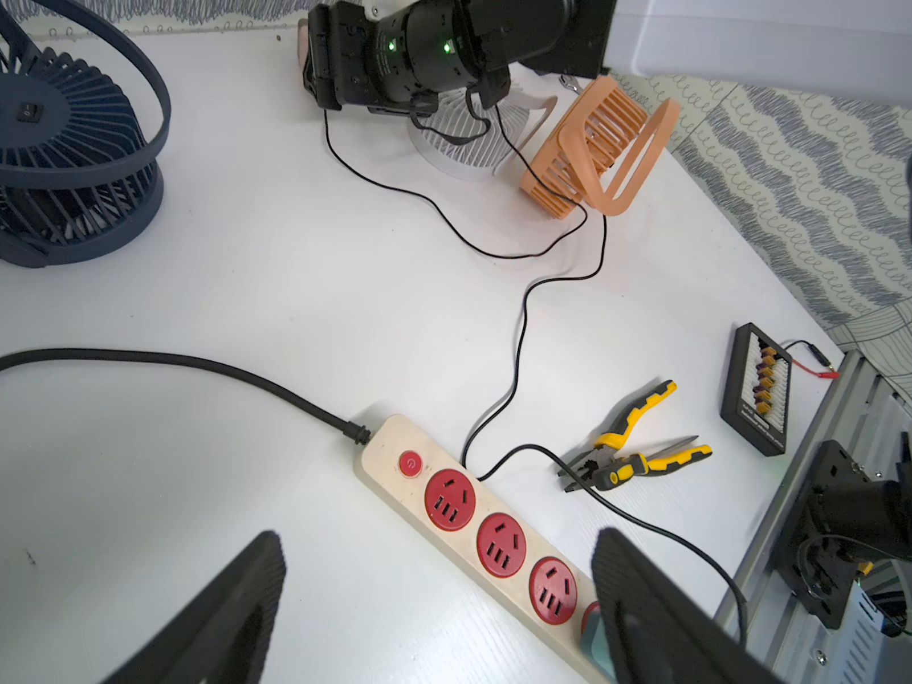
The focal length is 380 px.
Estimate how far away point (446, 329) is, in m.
0.35
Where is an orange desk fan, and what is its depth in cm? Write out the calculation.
Pixel: (592, 136)
Edges: (564, 116), (651, 168)
Size in the image = sqrt((651 - 564)^2 + (168 - 116)^2) = 101 px
Real size ≈ 9.2 cm
Distance from the camera = focal length * real size / size in the image = 380 * 9.2 / 101 = 34.6 cm
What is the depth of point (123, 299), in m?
0.27
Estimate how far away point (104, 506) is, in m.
0.23
